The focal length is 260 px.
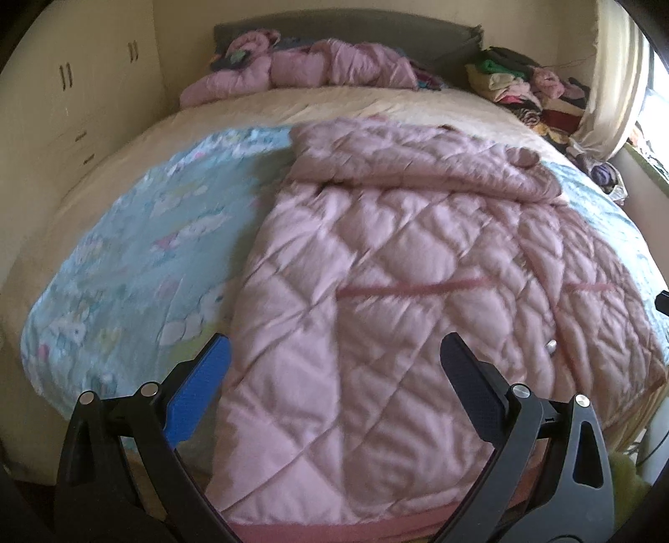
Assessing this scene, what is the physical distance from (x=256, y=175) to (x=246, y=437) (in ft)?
1.28

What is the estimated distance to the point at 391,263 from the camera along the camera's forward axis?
0.22 meters

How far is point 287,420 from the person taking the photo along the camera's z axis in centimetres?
13.8

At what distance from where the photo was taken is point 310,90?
1.08 m

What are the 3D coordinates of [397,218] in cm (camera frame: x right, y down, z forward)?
(6.7, -5.0, 26.4)

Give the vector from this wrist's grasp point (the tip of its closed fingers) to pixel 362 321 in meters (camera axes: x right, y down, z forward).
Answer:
(0.021, 0.005, 0.052)

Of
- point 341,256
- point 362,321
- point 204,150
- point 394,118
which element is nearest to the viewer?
point 362,321

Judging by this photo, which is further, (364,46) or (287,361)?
(364,46)

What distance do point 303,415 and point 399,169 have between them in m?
0.28

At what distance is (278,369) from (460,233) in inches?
8.60

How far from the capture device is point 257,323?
17.8 cm

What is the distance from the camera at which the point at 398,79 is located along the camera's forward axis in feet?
3.49

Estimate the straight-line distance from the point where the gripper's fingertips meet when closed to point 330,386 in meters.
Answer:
0.05

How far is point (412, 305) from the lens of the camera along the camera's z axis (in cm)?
18.8

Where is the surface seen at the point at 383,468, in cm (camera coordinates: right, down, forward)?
(2.9, 12.0, 11.6)

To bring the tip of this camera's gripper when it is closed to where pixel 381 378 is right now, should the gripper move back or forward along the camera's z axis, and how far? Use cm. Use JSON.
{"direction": "forward", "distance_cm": 2.6}

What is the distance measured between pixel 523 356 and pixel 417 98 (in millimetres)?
1181

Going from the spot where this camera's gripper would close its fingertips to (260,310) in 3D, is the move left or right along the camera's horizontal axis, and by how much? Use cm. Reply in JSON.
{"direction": "left", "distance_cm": 5.5}

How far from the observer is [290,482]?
0.11m

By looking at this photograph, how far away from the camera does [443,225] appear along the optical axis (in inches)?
10.07

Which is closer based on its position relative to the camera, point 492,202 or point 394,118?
point 492,202

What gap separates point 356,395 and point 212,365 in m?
0.10

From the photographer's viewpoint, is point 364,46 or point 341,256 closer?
point 341,256

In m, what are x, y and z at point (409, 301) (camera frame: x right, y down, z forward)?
(0.058, 0.027, 0.191)

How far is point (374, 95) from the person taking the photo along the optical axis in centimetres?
96.4

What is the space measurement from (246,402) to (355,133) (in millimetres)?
361

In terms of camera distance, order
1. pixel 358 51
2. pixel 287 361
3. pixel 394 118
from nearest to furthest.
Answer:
pixel 287 361 < pixel 394 118 < pixel 358 51
